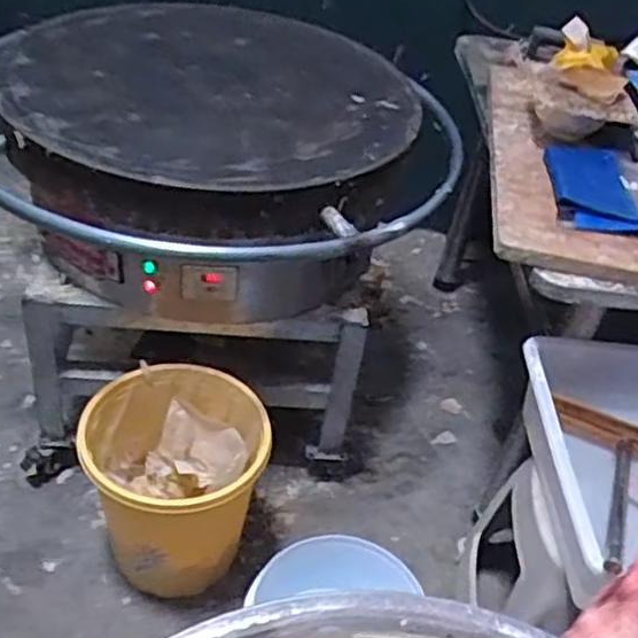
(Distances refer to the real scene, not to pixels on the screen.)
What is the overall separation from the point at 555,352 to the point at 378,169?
33.0cm

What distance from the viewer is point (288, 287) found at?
1083 millimetres

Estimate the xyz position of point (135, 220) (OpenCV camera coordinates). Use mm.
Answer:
(-228, -121, 1000)

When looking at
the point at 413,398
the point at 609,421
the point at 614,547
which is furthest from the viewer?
the point at 413,398

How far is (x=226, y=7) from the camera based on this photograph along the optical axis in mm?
1476

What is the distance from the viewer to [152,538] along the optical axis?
1.06m

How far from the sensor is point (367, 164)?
1.00 meters

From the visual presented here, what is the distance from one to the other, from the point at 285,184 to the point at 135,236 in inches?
7.35

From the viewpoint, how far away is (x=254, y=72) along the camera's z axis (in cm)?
119.1

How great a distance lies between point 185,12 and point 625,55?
749mm

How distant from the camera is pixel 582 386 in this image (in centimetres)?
103.4

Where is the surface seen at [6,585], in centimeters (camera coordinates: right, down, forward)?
(-45.3, 38.7, 112.9)

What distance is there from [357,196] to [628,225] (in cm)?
33.5

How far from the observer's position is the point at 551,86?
3.595ft

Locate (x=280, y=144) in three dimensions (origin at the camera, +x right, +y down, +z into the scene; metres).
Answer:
(-0.049, -0.221, 1.023)

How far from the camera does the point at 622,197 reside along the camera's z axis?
3.302ft

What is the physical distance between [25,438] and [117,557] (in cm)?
35.9

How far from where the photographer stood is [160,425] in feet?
3.87

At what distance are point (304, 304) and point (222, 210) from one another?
0.785 feet

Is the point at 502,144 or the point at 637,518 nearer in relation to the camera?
the point at 637,518

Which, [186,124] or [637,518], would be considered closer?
[637,518]

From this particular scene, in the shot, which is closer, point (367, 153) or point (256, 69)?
point (367, 153)

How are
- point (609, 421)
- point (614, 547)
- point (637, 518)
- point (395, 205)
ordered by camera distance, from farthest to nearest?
point (395, 205) → point (609, 421) → point (637, 518) → point (614, 547)
